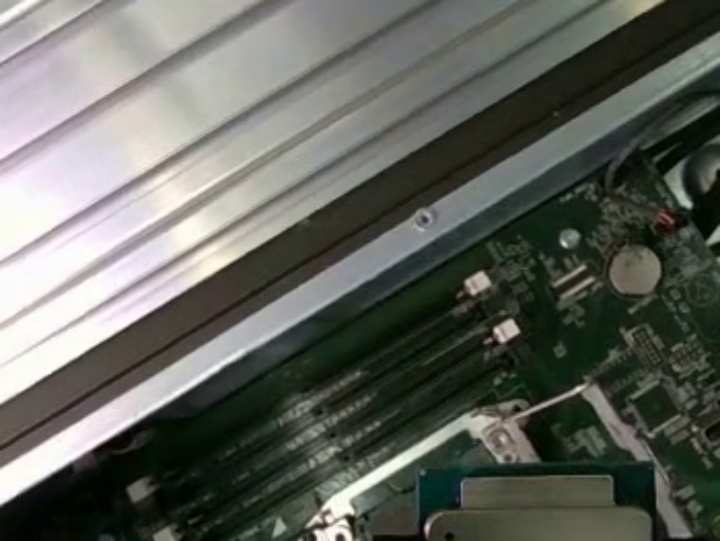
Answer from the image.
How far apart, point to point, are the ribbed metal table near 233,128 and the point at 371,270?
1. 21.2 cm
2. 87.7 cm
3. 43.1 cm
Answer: 1.
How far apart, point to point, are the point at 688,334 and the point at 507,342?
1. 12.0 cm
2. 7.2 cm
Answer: 2.
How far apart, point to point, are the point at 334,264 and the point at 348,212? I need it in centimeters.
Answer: 1.1 cm
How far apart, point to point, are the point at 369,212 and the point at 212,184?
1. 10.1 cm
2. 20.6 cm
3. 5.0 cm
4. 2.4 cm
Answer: 2.
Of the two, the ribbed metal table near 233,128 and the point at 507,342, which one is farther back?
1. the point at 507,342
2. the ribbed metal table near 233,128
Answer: 2.
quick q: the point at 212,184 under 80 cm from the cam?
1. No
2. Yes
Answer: 2.
